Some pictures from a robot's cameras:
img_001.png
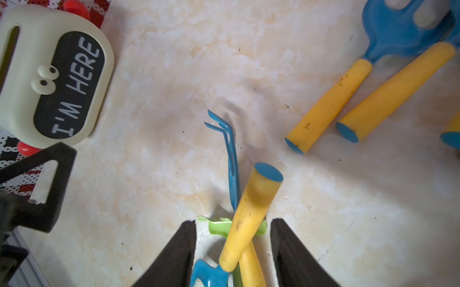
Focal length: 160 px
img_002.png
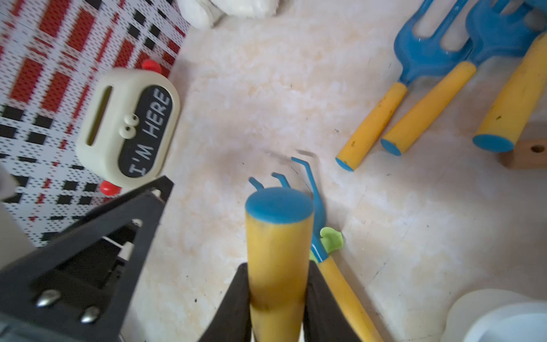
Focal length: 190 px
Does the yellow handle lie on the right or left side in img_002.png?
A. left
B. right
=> B. right
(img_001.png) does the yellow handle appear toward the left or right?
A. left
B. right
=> B. right
